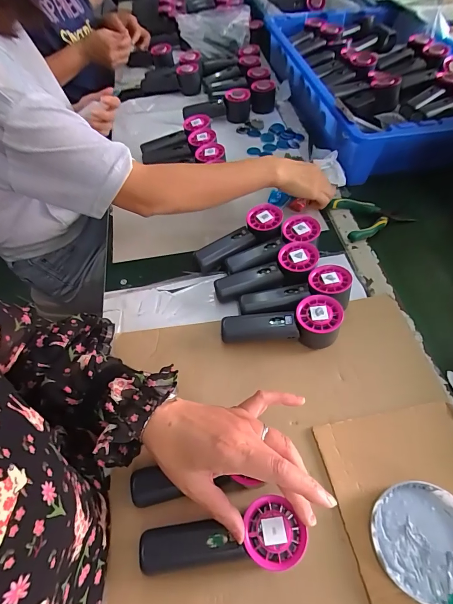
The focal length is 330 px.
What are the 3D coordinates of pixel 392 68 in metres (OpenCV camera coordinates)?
(0.384, -0.539, 0.802)

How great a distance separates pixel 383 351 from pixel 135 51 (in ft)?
3.51

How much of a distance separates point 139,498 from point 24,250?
1.782 ft

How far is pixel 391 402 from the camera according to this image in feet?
1.36

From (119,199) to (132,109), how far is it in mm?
519

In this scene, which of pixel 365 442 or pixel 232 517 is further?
pixel 365 442

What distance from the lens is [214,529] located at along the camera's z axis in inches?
12.22

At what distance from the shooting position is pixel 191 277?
0.54 meters

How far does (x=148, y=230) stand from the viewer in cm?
62.2

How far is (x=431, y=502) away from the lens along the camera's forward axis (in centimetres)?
34.3

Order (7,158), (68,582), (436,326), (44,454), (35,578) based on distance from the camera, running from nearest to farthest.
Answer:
(35,578)
(44,454)
(68,582)
(7,158)
(436,326)

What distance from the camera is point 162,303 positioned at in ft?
1.68

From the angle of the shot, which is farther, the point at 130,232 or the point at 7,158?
the point at 130,232

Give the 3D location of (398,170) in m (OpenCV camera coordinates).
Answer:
(0.354, -0.270, 0.710)

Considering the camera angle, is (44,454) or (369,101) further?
(369,101)

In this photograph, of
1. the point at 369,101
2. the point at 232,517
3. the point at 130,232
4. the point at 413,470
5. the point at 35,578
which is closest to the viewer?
the point at 35,578

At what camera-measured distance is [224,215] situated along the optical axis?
1.922 feet

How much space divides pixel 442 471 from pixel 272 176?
0.45m

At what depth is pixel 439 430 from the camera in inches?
15.34

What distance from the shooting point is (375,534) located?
1.058 ft

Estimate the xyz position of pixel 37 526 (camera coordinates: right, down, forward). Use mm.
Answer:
(-108, 128, 184)

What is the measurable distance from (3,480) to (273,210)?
48.7cm

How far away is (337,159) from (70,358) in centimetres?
60.4
